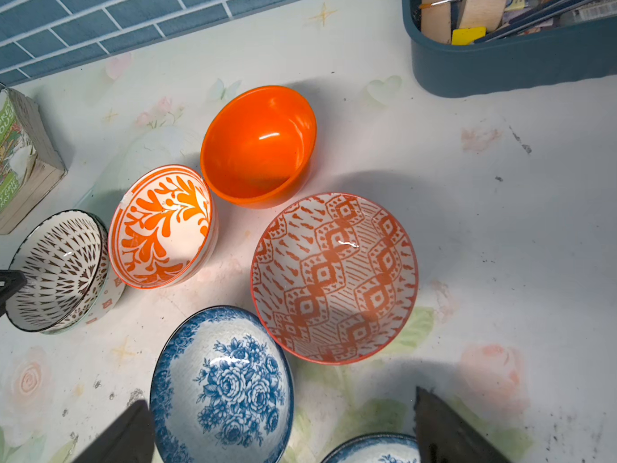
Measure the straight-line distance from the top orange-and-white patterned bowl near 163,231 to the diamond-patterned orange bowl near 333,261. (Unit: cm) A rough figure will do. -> 18 centimeters.
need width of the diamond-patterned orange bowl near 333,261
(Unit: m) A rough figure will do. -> 0.12 meters.
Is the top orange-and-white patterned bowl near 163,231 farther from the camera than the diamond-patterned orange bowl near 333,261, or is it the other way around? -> The top orange-and-white patterned bowl.
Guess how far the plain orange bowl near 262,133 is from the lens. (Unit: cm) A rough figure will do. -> 31 centimeters.
